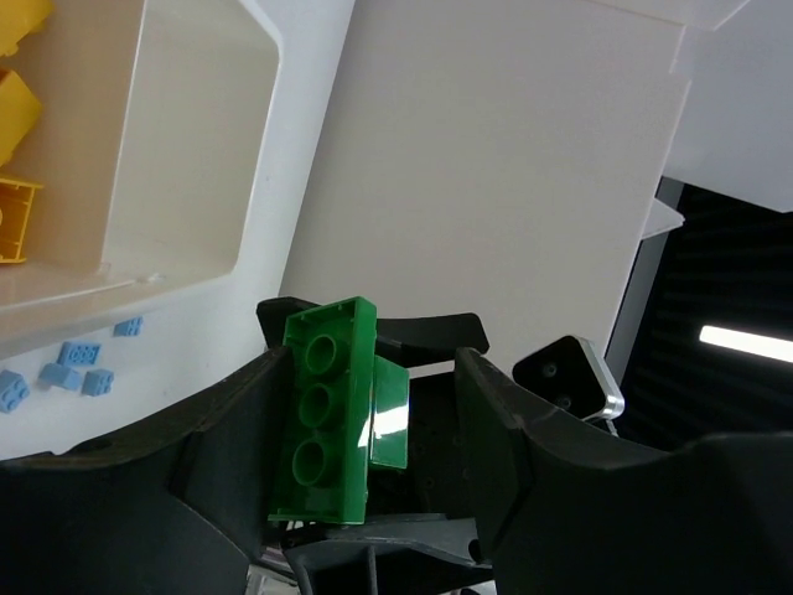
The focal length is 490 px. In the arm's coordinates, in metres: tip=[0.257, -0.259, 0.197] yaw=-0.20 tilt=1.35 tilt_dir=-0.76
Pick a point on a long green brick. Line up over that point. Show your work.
Long green brick: at (325, 428)
Spot straight below the gripper: (370, 354)
Error right in the image ≈ -0.023 m
Error up in the image ≈ 0.011 m, after correcting for the viewing angle (in raw pixels, the point is below the landing spot)
Image right, in the arm's axes = (cos(yaw), sin(yaw)) = (cos(-0.20), sin(-0.20)) = (0.980, -0.199)
Image up, in the arm's axes = (-sin(yaw), cos(yaw)) = (0.199, 0.980)
Move = error right · image right + error up · image up = -0.023 · (0.980, -0.199) + 0.011 · (0.199, 0.980) = (-0.020, 0.015) m
Goal = tip + move = (0.257, -0.259) + (-0.020, 0.015) = (0.237, -0.244) m
Distance to move = √((-0.020)² + 0.015²) = 0.025 m
Lined up before moving (within 0.02 m)? 0.025 ≥ 0.02, so no
